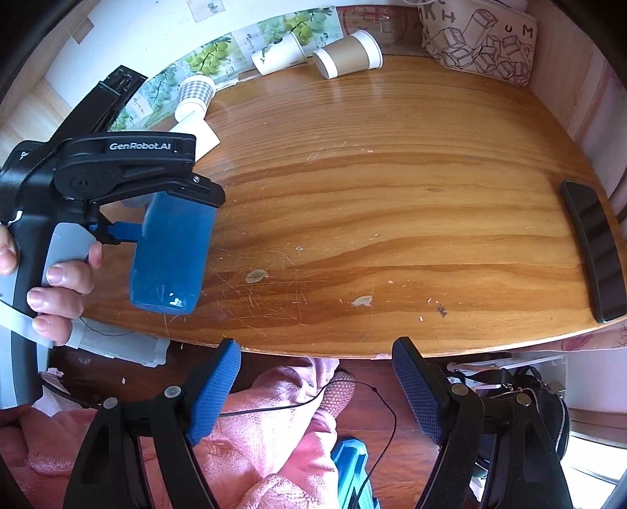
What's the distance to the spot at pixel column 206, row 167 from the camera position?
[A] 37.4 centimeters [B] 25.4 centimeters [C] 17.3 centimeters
[B]

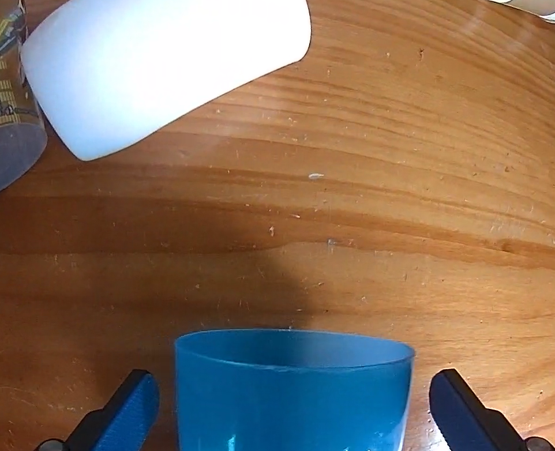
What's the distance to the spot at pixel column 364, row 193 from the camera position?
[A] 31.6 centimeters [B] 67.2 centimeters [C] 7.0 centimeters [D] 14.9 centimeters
[D]

